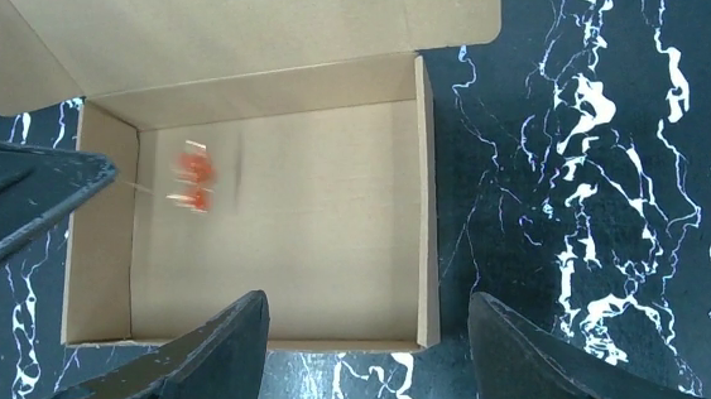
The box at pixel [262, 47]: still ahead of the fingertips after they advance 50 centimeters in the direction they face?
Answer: nope
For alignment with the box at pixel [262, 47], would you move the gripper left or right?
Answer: left
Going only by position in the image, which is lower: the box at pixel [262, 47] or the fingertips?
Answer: the fingertips
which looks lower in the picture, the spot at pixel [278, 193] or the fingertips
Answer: the fingertips
